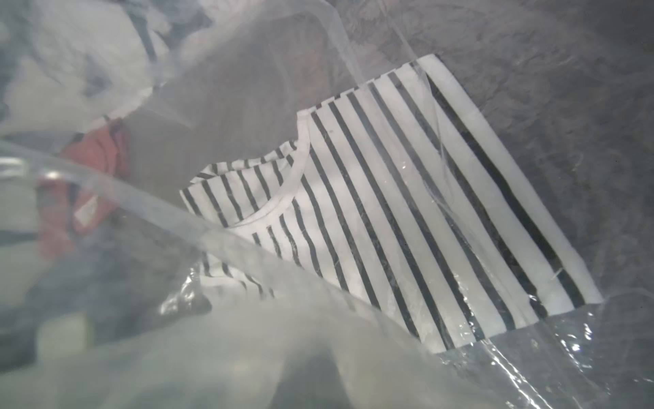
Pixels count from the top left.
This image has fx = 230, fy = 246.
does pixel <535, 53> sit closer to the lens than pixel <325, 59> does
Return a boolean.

true

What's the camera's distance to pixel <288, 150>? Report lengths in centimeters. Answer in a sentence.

The depth is 22.4 centimetres.

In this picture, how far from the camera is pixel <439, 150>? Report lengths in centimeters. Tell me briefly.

About 17.2 centimetres.

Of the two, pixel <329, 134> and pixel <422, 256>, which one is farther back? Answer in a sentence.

Pixel <329, 134> is further away.

